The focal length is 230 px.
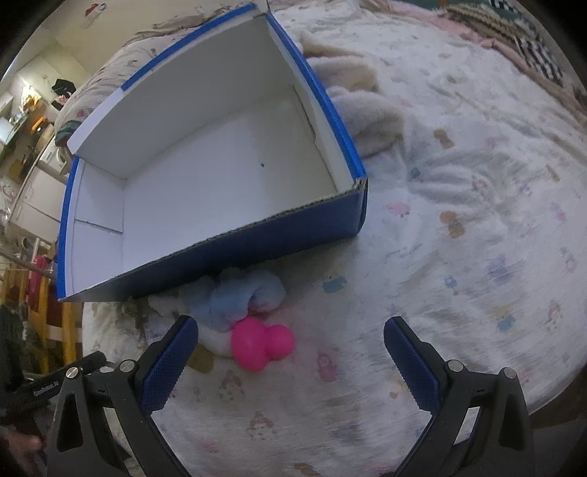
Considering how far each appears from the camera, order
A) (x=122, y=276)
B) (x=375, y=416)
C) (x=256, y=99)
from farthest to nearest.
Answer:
(x=256, y=99) → (x=375, y=416) → (x=122, y=276)

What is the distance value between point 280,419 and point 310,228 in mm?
162

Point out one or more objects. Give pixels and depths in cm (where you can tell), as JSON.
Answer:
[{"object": "printed bed sheet", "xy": [458, 237], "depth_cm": 16.2}, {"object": "pink toy", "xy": [262, 343], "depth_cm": 16.1}, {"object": "box", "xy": [256, 242]}, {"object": "cream fleece blanket", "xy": [367, 113], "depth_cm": 17.8}, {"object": "checked blanket", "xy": [538, 62]}]

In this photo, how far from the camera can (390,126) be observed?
188 mm

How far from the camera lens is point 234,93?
0.23m

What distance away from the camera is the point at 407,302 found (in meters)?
0.16

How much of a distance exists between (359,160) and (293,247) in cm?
9.9

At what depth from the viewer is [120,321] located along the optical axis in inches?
9.49

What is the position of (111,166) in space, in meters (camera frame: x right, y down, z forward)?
(-0.300, -0.147, 0.264)

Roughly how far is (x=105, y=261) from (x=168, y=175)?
6.25 inches

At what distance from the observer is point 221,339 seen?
0.17 metres

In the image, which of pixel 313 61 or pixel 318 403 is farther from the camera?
pixel 313 61

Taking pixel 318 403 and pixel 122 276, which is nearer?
pixel 122 276

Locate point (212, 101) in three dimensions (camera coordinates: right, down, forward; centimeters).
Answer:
(-10.4, -20.1, 23.3)

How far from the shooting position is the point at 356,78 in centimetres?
20.1

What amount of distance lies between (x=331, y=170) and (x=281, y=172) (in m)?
0.05

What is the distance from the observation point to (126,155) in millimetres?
259

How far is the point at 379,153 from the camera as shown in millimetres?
216
